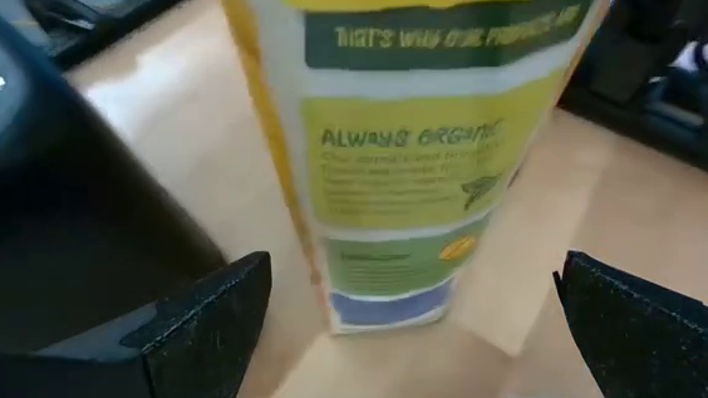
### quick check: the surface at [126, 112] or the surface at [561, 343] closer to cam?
surface at [561, 343]

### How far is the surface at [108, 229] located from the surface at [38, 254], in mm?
19

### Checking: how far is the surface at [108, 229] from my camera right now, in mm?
123

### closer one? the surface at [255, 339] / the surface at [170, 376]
surface at [170, 376]

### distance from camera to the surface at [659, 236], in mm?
234

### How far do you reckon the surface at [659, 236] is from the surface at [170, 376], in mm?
271

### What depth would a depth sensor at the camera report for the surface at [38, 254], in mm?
108

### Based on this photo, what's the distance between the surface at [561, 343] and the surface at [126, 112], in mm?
320

